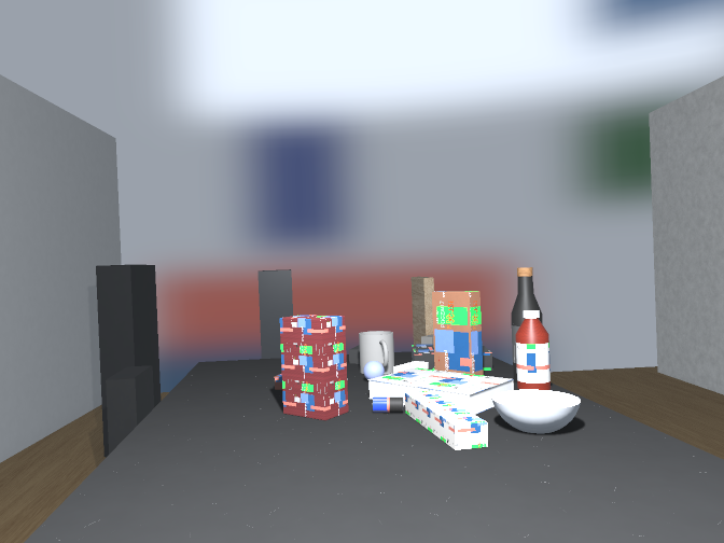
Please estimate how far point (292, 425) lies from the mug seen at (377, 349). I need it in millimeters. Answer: I get 428 mm.
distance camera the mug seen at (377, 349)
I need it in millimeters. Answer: I'd say 1319 mm.
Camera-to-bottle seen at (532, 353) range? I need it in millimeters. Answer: The depth is 1113 mm.
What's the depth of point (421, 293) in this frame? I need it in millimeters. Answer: 2803 mm, roughly.
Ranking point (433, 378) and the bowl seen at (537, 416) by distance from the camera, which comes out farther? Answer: I think point (433, 378).
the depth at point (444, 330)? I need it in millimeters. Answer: The depth is 1221 mm.
